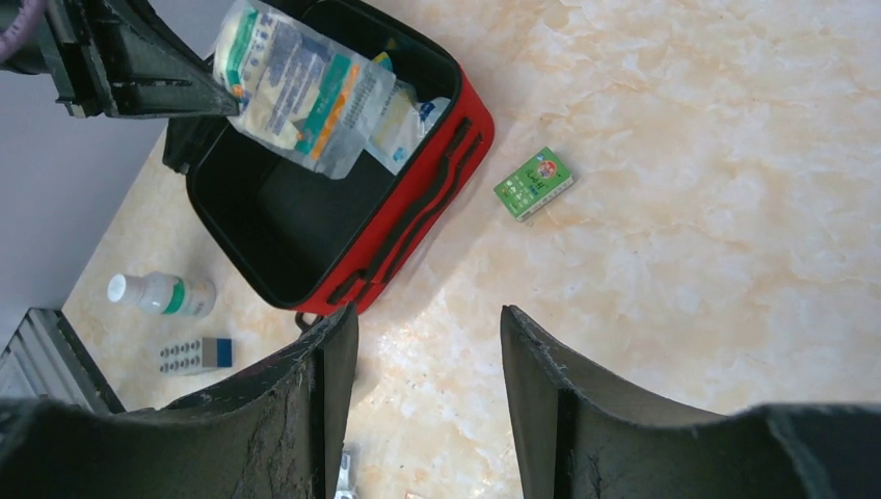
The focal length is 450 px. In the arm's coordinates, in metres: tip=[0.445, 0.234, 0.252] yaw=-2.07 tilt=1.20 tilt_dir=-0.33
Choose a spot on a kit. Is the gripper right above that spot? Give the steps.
Kit: pixel (416, 198)
Going straight down, the gripper lands at: (550, 357)
Error right in the picture: about -0.091 m
Error up in the picture: about 0.127 m
Picture right, in the arm's axes = (cos(yaw), sin(yaw)) = (cos(-2.07), sin(-2.07)) = (-0.479, -0.878)
Picture up, in the arm's axes = (-sin(yaw), cos(yaw)) = (0.878, -0.479)
Move = error right * picture right + error up * picture up = -0.091 * (-0.479, -0.878) + 0.127 * (0.878, -0.479) = (0.155, 0.019) m
Target = tip + move = (0.445, 0.234) + (0.155, 0.019) = (0.600, 0.253) m
Distance to move = sqrt(0.155^2 + 0.019^2) = 0.156 m
Lined up (within 0.02 m)? 0.156 >= 0.02, so no
